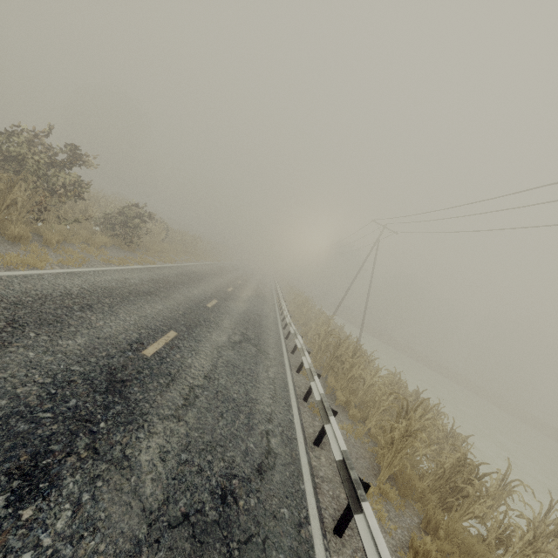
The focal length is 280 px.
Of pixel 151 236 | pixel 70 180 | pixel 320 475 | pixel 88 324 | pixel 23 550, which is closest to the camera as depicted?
pixel 23 550

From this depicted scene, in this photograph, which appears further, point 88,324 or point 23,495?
point 88,324

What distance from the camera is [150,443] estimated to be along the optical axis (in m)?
3.68

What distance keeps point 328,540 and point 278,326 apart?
38.0 feet

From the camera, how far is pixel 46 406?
3.39 metres

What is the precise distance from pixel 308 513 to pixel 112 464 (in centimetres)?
281

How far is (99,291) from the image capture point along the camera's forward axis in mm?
7520

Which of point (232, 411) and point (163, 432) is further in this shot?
point (232, 411)

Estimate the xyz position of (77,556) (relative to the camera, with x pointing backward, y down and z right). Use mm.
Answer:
(-2271, 2261, -1643)

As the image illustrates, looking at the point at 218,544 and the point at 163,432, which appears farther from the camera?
the point at 163,432

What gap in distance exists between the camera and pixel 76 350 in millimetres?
4660

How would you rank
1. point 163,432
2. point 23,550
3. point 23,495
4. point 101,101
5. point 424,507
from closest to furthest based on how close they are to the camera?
point 23,550 < point 23,495 < point 163,432 < point 424,507 < point 101,101

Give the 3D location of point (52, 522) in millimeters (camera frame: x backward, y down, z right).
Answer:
(-2391, 2088, -1939)

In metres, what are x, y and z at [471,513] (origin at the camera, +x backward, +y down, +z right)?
(-5.82, 4.90, 4.01)

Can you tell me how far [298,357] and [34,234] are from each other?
1111 centimetres

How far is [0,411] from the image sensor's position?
306 centimetres

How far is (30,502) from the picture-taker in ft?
8.00

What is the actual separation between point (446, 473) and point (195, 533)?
6251 millimetres

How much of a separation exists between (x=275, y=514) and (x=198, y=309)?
748 cm
